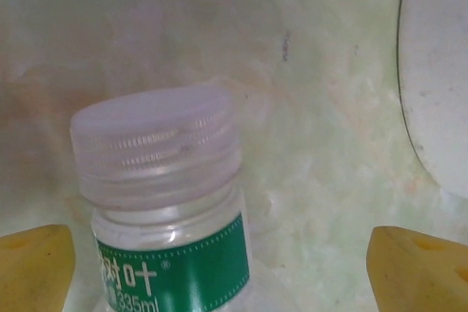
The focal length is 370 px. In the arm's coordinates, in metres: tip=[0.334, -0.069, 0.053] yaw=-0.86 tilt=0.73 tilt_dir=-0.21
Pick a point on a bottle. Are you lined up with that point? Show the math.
Bottle: at (157, 153)
Spot straight below the gripper: (220, 222)
Offset right in the picture ~ -0.020 m
Offset up in the picture ~ 0.021 m
Picture right, in the arm's axes = (cos(yaw), sin(yaw)) = (cos(-0.86), sin(-0.86)) = (0.652, -0.758)
Picture up, in the arm's axes = (-sin(yaw), cos(yaw)) = (0.758, 0.652)
Move = offset right * picture right + offset up * picture up = -0.020 * (0.652, -0.758) + 0.021 * (0.758, 0.652) = (0.003, 0.029) m
New position = tip + move = (0.334, -0.069) + (0.003, 0.029) = (0.337, -0.040) m
Distance to move = sqrt(0.003**2 + 0.029**2) = 0.029 m
Lined up (within 0.02 m)? 0.029 >= 0.02, so no
